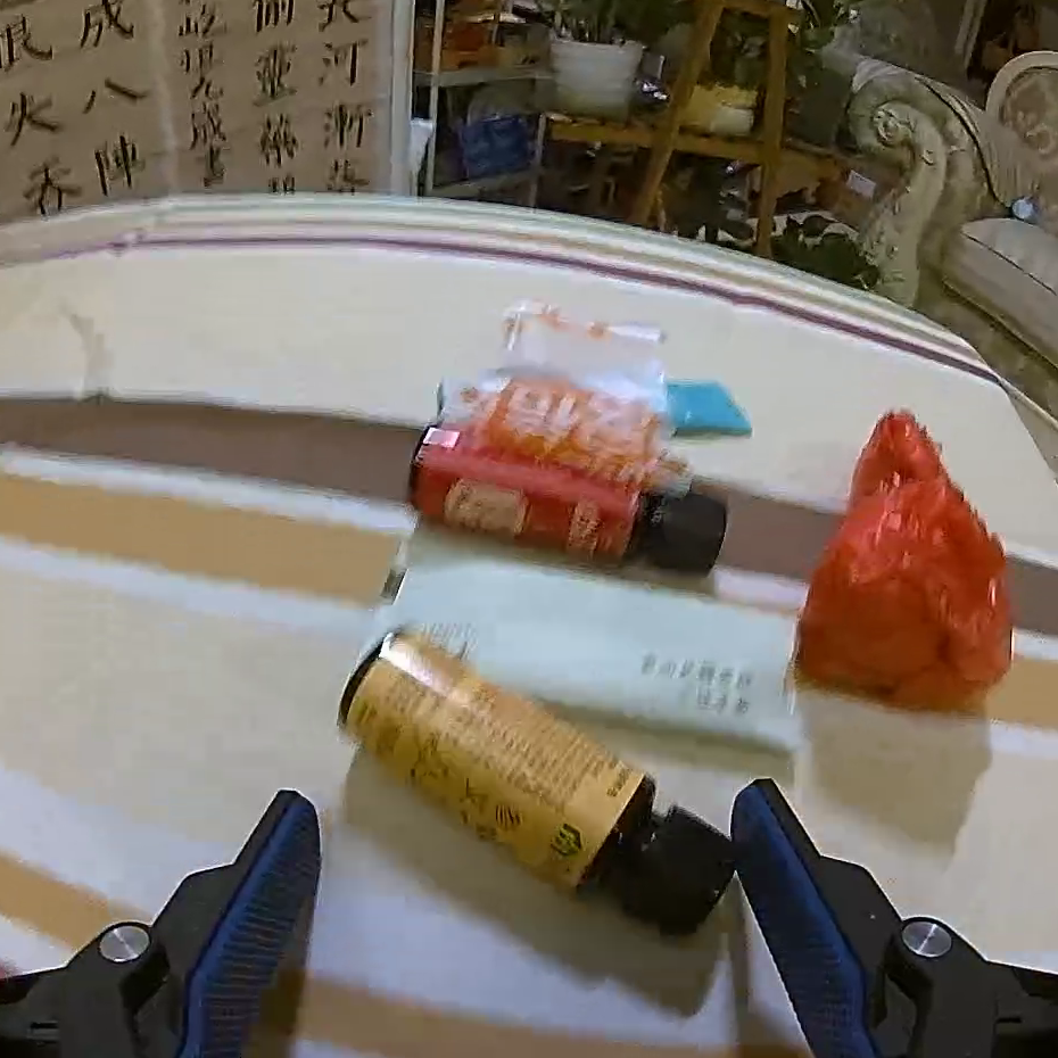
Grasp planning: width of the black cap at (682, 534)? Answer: About 1.8 centimetres.
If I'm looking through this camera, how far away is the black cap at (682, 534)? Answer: 14.9 centimetres, roughly.
